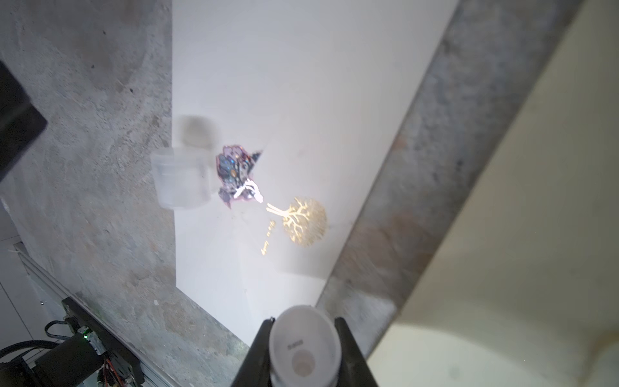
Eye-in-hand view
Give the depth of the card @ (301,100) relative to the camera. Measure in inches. That's 3.5 inches.
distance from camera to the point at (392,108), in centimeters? The depth is 7.5 centimeters.
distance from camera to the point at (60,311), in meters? Approximately 0.431 meters.
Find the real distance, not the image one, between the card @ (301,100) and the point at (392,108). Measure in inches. The distance is about 1.4 inches.
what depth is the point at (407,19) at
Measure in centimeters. Estimated at 6.6 centimeters.
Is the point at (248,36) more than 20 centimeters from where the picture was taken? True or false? False.
